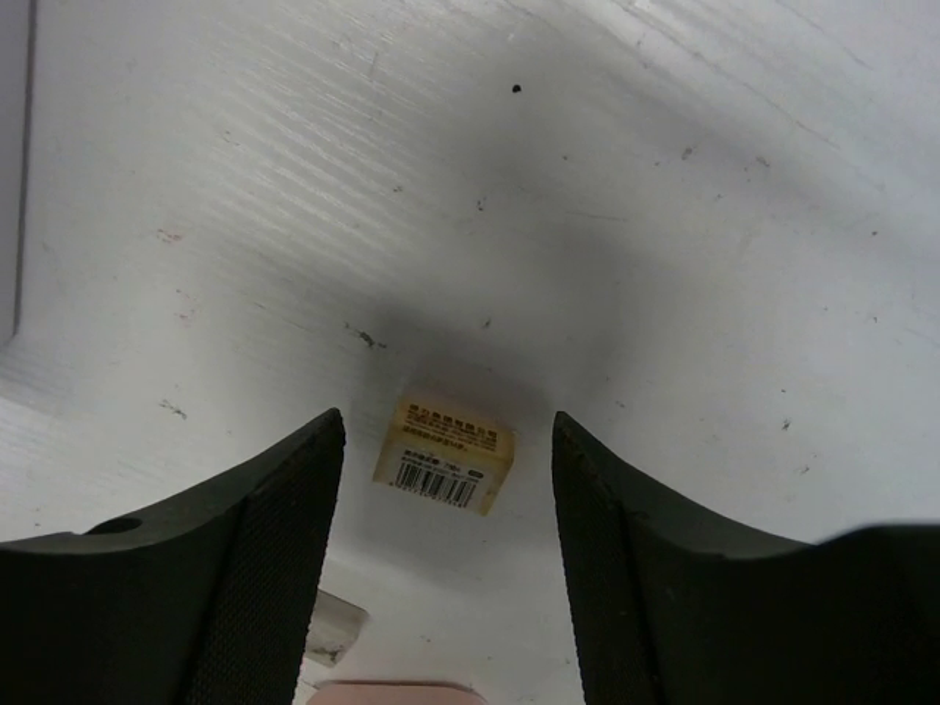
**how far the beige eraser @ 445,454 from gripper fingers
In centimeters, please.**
approximately 0.9 centimeters

